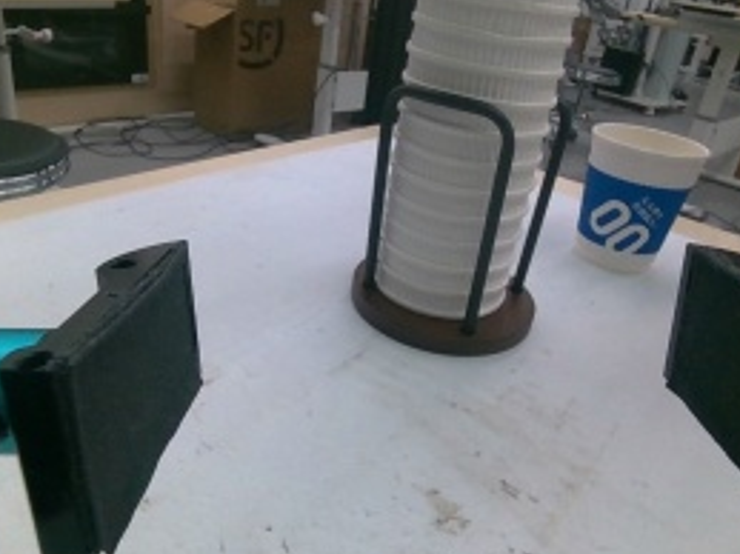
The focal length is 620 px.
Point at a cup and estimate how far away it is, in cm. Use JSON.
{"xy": [644, 161], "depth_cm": 40.4}
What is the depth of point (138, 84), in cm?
259.3
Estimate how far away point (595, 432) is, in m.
0.28
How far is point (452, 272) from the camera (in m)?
0.32
